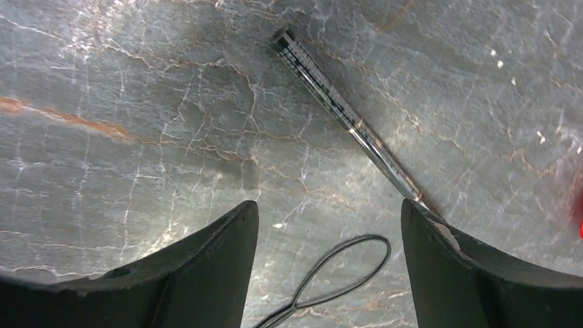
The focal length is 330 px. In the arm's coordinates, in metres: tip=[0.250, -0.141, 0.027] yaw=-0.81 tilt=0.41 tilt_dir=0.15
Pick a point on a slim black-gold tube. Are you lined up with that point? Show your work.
Slim black-gold tube: at (289, 49)
Where the gripper would land: (318, 184)
Gap right in the picture ≈ -0.011 m
Gap up in the picture ≈ 0.067 m
Picture right, in the arm's axes = (cos(yaw), sin(yaw)) = (cos(-0.81), sin(-0.81)) = (0.689, -0.724)
Picture up, in the arm's axes = (-sin(yaw), cos(yaw)) = (0.724, 0.689)
Move = gap right · picture right + gap up · picture up = -0.011 · (0.689, -0.724) + 0.067 · (0.724, 0.689) = (0.041, 0.054) m
Target = tip + move = (0.250, -0.141) + (0.041, 0.054) = (0.291, -0.087) m
Length of the move = √(0.041² + 0.054²) = 0.068 m
Lined up (within 0.02 m)? 0.068 ≥ 0.02, so no
